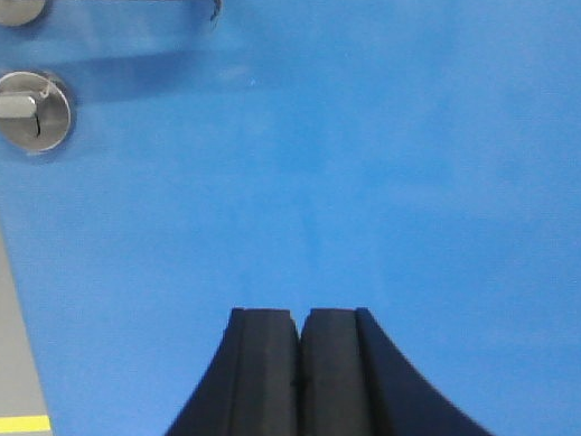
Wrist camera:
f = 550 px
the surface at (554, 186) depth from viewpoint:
409 mm
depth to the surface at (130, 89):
378 mm
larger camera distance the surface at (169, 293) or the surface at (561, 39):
the surface at (169, 293)
